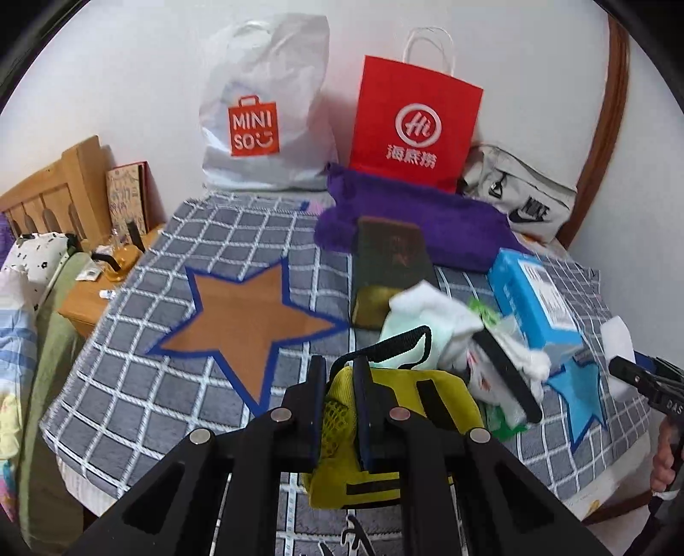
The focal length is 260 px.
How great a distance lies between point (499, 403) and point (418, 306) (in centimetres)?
12.3

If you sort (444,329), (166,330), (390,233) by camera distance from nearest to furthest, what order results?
(444,329)
(166,330)
(390,233)

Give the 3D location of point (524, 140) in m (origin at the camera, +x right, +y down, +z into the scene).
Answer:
(0.485, -0.408, 0.461)

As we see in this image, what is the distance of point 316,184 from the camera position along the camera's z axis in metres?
0.443

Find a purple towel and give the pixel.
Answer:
(411, 218)

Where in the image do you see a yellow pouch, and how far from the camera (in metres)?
(404, 386), 0.117 metres

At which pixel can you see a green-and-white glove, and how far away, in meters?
(436, 315), 0.189 meters

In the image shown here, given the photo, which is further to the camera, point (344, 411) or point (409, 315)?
point (409, 315)

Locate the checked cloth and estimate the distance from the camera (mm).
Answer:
[128,385], 173 mm

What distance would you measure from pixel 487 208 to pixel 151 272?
1.966 ft

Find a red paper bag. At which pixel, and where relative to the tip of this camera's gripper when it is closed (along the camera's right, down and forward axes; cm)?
[415,128], offset (14.1, -34.2, 26.3)

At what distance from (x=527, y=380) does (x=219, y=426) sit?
0.958 feet

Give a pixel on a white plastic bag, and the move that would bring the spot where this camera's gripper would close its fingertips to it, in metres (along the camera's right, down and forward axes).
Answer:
[265, 120], offset (-0.108, -0.300, 0.188)

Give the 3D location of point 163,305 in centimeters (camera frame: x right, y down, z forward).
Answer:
(-18.7, 0.9, 23.9)

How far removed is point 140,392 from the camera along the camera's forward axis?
17.3 centimetres

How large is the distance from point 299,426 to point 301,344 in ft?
0.557

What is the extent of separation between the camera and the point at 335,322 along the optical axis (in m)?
0.263

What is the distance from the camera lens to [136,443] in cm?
14.2

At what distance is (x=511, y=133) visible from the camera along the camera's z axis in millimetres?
455

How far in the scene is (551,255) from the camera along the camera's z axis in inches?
18.26

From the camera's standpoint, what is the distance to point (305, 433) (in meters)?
0.069

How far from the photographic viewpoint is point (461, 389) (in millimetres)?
121

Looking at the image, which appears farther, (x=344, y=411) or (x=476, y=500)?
(x=344, y=411)
